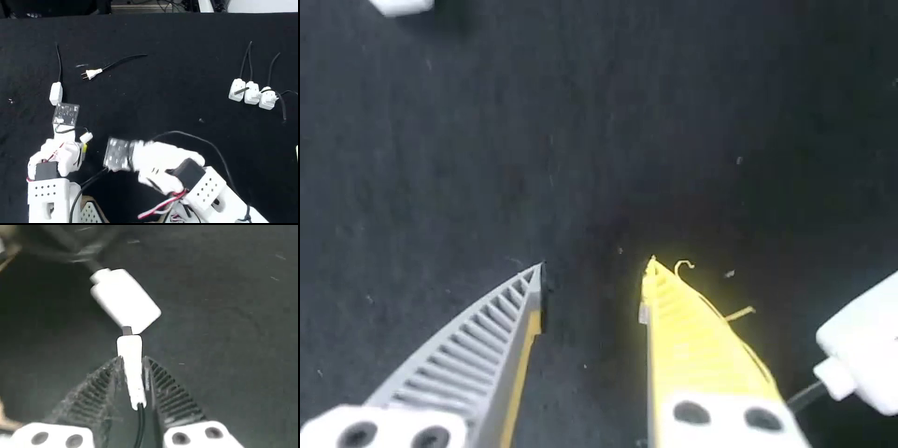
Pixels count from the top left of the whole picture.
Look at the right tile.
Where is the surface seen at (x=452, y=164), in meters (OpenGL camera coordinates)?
(-0.050, 0.020, -0.158)

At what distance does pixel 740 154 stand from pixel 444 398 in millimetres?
120

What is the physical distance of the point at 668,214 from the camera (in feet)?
0.49

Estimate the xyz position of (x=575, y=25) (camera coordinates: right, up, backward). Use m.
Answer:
(-0.004, 0.071, -0.158)

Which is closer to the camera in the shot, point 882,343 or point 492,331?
point 492,331

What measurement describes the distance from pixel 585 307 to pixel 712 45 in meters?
0.10

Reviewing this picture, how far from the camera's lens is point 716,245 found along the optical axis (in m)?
0.15

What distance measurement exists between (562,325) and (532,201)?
0.150ft

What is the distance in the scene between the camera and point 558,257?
0.502ft

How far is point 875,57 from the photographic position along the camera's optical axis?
0.15m

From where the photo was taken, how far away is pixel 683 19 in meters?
0.15

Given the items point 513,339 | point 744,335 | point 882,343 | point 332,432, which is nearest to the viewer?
point 332,432

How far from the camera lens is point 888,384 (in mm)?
120

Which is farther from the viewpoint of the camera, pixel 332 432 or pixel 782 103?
pixel 782 103

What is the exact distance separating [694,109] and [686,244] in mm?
48

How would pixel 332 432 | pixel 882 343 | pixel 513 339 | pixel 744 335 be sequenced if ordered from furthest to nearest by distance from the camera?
pixel 744 335
pixel 882 343
pixel 513 339
pixel 332 432

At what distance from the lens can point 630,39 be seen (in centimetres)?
15.5

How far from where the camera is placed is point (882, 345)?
12.3cm

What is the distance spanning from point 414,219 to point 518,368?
8.5cm

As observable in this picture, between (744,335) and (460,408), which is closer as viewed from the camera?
(460,408)

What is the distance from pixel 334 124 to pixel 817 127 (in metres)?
0.18

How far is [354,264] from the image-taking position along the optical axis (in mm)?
160

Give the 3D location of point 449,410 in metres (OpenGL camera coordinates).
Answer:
(-0.025, -0.034, -0.076)
